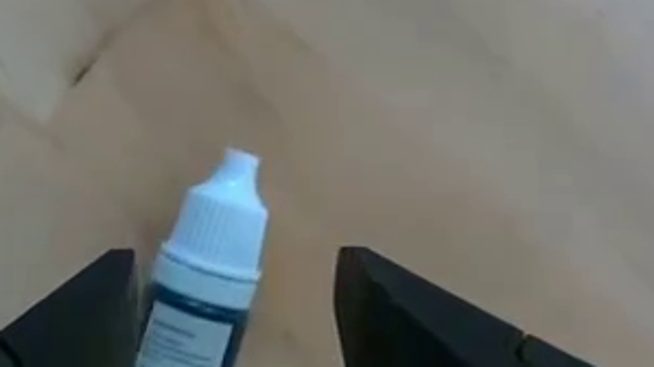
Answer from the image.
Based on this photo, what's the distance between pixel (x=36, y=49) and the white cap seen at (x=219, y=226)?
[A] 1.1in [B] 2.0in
B

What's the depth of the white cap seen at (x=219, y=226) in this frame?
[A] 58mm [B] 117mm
B

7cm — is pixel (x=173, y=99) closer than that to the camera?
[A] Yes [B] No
B

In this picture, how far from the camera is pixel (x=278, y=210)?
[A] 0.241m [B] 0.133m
B

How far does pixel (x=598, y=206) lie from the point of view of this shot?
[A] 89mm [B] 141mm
B

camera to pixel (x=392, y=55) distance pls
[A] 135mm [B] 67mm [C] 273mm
A

